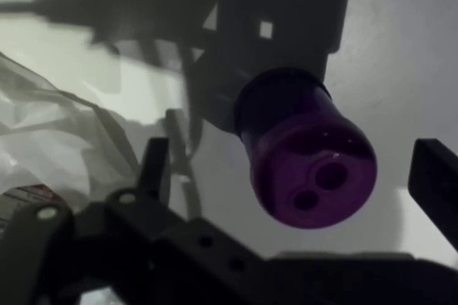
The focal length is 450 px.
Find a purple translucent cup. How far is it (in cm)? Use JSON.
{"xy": [310, 151], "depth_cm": 15.4}
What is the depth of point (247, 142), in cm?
18.5
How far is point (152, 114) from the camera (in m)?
0.209
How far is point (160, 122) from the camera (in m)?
0.210
